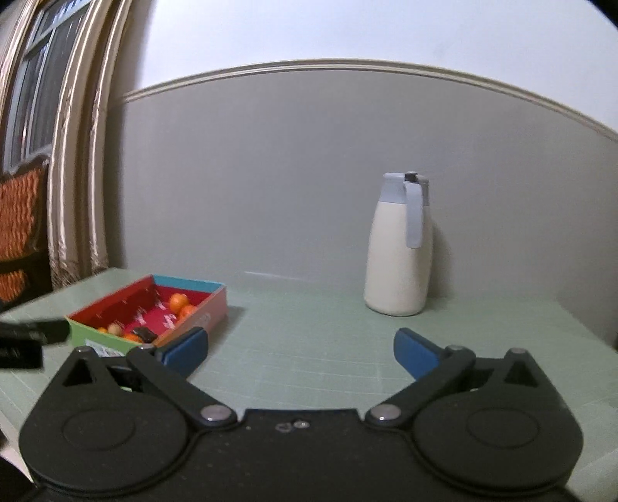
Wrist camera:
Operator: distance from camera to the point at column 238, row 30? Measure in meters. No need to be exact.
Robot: 0.57 meters
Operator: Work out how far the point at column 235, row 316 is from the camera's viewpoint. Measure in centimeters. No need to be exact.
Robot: 49 centimeters
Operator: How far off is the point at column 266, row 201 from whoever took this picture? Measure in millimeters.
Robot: 649 millimeters
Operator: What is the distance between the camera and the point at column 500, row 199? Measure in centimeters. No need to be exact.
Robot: 54 centimeters
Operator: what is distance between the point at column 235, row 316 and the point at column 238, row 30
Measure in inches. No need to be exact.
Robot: 29 inches
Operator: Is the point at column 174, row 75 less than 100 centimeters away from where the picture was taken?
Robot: yes
